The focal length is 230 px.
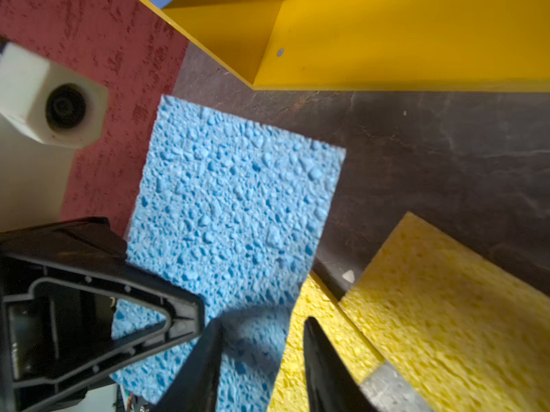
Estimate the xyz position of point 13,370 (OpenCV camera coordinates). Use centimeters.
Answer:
(-9.9, 5.9, 8.2)

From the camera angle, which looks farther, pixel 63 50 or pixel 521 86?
pixel 63 50

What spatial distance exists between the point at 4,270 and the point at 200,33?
9.43 inches

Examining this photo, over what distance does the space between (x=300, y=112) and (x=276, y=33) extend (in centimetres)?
11.0

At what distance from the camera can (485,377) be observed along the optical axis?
11.9cm

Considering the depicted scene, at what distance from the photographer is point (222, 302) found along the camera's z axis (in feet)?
0.31

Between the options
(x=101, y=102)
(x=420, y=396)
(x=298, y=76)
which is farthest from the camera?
(x=298, y=76)

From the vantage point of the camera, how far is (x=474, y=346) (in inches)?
4.83

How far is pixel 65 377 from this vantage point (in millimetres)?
88

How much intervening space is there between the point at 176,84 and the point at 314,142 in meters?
0.53

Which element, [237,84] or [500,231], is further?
[237,84]

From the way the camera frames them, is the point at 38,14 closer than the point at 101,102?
No

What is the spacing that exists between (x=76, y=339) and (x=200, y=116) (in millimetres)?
107

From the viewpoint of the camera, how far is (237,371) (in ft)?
0.31

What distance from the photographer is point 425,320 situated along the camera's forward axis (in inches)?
5.37

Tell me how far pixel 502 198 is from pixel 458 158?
31 mm

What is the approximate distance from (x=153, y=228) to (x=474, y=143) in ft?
0.61

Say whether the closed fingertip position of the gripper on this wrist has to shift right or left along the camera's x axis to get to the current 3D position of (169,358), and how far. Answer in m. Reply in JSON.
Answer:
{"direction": "left", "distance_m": 0.037}

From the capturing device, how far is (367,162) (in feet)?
0.62

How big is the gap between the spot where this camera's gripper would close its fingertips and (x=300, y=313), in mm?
99

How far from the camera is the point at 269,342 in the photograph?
92 millimetres

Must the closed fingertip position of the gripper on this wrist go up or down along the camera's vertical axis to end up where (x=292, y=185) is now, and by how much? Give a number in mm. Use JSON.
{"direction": "up", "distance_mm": 55}

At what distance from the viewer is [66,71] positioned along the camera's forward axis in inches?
3.48

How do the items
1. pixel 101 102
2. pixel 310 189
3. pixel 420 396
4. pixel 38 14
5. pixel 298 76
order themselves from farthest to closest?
pixel 38 14, pixel 298 76, pixel 420 396, pixel 101 102, pixel 310 189

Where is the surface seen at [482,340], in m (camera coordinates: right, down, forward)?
(0.099, 0.061, 0.122)

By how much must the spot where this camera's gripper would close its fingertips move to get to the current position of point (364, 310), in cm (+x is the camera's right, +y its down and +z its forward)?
(6.6, 1.5, 6.1)

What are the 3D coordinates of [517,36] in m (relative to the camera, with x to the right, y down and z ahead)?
(0.133, -0.088, 0.136)
